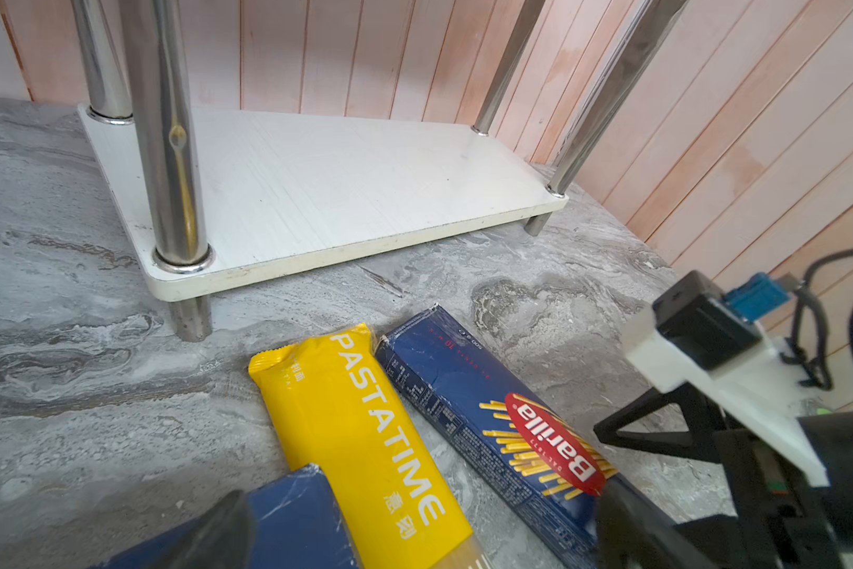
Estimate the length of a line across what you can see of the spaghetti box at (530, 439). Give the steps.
Actual size ≈ 6.6 cm
Endpoints: (487, 482), (557, 415)
Apparent size = √((557 − 487)² + (482 − 415)²) = 97 px
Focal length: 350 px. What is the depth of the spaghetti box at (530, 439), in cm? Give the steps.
Depth = focal length × actual size ÷ apparent size = 350 × 6.6 ÷ 97 = 23.8 cm
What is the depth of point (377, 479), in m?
0.196
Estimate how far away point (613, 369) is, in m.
0.388
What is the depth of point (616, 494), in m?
0.088
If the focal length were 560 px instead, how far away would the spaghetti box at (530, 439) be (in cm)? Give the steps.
Depth = focal length × actual size ÷ apparent size = 560 × 6.6 ÷ 97 = 38.1 cm
